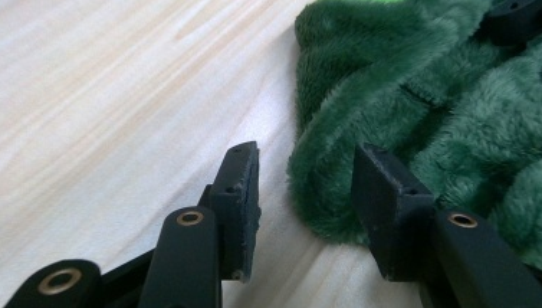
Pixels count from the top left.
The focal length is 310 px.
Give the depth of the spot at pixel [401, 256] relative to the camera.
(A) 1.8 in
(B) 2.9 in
B
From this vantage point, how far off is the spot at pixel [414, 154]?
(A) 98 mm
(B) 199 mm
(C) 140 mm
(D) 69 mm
A
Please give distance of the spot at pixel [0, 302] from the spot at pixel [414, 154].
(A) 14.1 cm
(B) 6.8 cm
A
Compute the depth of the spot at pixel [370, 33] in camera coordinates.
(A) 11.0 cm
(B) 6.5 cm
A
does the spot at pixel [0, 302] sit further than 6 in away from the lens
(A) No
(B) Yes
A
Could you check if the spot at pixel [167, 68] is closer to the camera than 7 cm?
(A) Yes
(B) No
B
